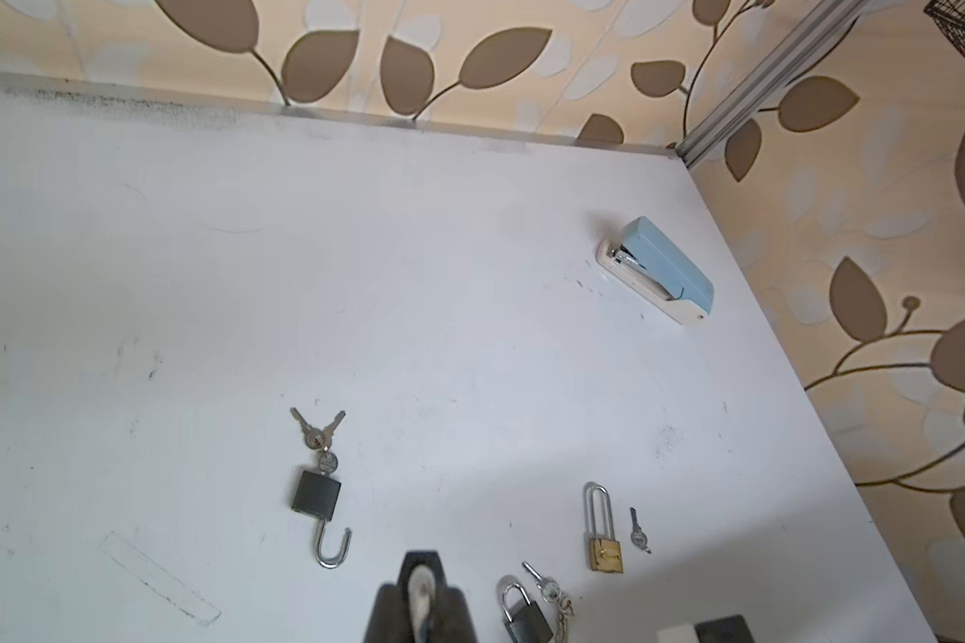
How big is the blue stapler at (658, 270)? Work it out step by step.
Real size ≈ 14.0 cm
Edge pixels: (621, 239), (709, 311)
Size in the image = sqrt((709 - 621)^2 + (311 - 239)^2) = 114 px
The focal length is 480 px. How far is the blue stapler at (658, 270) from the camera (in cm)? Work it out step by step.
Distance = focal length * real size / size in the image = 480 * 14.0 / 114 = 58.9 cm
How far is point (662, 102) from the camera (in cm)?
73.3
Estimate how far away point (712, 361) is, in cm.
61.6
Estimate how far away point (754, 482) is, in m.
0.556
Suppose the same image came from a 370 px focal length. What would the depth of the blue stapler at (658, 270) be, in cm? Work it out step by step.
Distance = focal length * real size / size in the image = 370 * 14.0 / 114 = 45.4 cm
